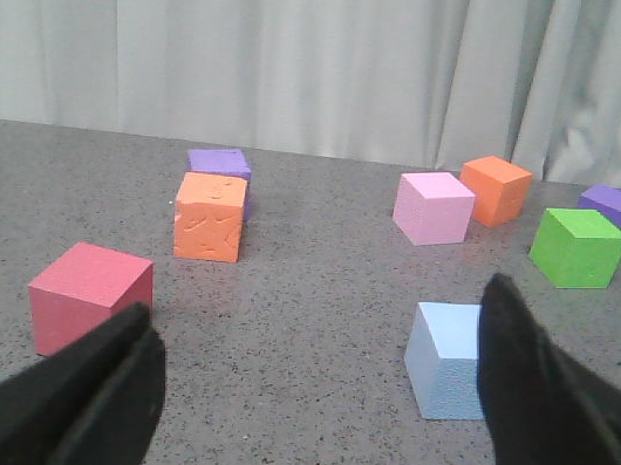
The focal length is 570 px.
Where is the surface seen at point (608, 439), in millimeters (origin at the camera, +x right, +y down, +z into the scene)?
(38, 27, 73)

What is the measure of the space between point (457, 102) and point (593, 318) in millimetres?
343

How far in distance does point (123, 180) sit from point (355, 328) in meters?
0.343

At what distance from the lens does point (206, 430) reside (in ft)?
1.263

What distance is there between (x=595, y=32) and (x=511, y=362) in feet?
2.565

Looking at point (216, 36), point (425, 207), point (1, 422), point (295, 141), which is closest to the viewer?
point (1, 422)

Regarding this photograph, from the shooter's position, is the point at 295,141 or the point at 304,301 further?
the point at 295,141

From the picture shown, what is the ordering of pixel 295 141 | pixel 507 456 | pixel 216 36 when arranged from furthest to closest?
1. pixel 295 141
2. pixel 216 36
3. pixel 507 456

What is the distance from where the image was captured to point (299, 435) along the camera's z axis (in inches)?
15.32

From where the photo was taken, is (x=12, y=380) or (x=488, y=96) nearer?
(x=12, y=380)

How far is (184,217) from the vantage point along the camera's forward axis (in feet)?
1.730

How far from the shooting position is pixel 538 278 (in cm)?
59.7

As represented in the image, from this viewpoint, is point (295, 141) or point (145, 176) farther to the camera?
point (295, 141)

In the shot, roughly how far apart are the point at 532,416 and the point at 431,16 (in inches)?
27.99

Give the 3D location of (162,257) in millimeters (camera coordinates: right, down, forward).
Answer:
(-139, 23, 550)

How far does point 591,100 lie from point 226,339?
2.020ft

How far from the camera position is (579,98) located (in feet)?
2.592

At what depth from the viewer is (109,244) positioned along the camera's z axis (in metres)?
0.558

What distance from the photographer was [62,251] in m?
0.540

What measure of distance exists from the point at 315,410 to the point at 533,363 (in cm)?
33.5

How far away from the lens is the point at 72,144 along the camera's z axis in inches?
29.23

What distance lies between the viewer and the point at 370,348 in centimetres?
47.2

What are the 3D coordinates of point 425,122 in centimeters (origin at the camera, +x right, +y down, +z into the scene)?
(16.1, -15.4, 79.2)
